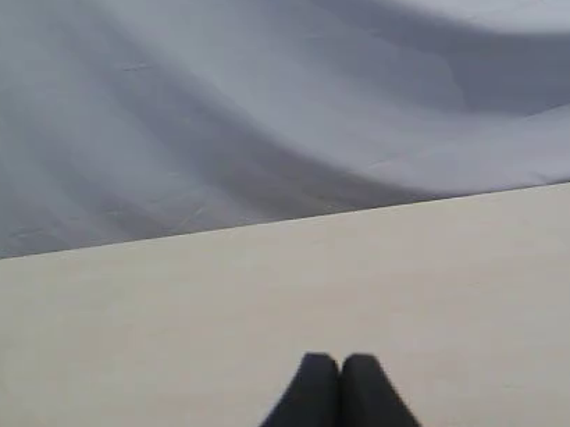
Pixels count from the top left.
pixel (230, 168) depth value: 1.28 meters
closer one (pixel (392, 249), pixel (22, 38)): pixel (392, 249)
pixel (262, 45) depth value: 1.21 meters
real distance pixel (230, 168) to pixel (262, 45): 0.23 meters
